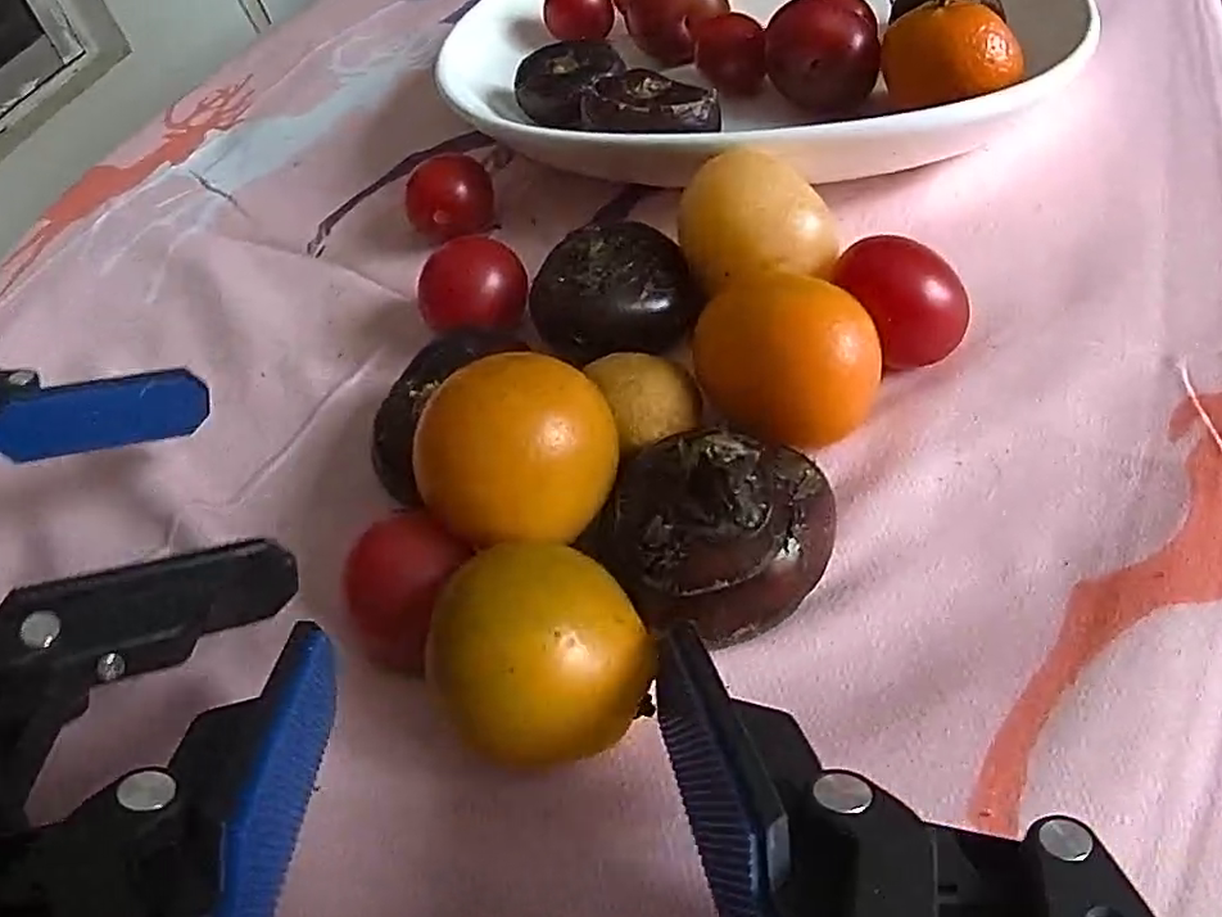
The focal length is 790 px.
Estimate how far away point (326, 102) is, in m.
0.40
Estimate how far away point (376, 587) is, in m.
0.14
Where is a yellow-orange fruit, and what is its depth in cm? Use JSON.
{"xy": [538, 651], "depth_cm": 11.2}
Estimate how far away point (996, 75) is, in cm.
17.4
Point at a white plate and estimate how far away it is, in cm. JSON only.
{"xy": [1044, 4], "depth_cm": 21.2}
